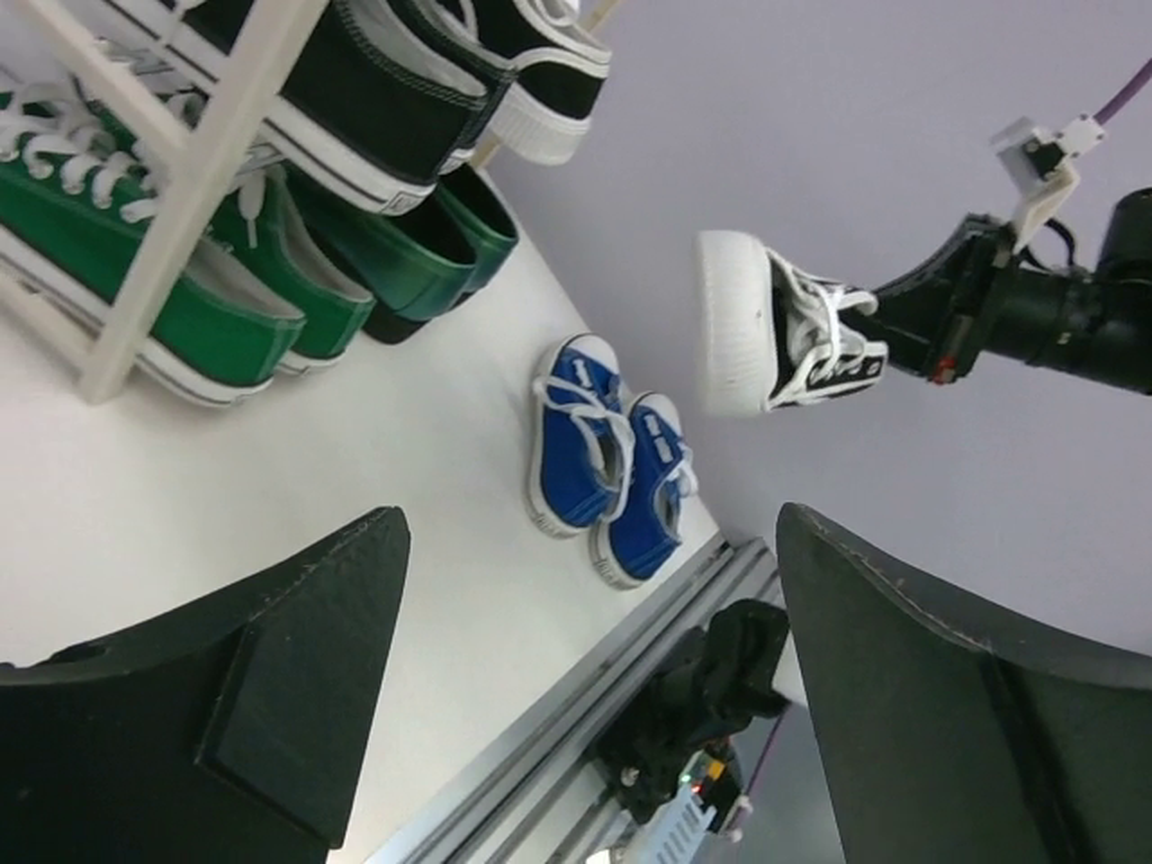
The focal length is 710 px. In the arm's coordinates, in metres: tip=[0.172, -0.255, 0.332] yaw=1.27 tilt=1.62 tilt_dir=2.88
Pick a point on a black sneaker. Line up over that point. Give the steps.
Black sneaker: pixel (369, 116)
Spot straight below the gripper: (149, 831)
Gap right in the image ≈ -0.072 m, after correcting for the viewing angle (in raw pixels, the point is right of the landing spot)
Gap up in the image ≈ 0.241 m
Image right, in the arm's axes = (cos(yaw), sin(yaw)) = (cos(1.27), sin(1.27)) = (0.296, 0.955)
Image up, in the arm's axes = (-sin(yaw), cos(yaw)) = (-0.955, 0.296)
Move = gap right × image right + gap up × image up = -0.072 × (0.296, 0.955) + 0.241 × (-0.955, 0.296) = (-0.251, 0.003) m
Target = tip + move = (0.172, -0.255) + (-0.251, 0.003) = (-0.079, -0.252) m
Length of the move = √((-0.251)² + 0.003²) = 0.251 m
Already lined up (within 0.02 m)? 0.251 ≥ 0.02, so no
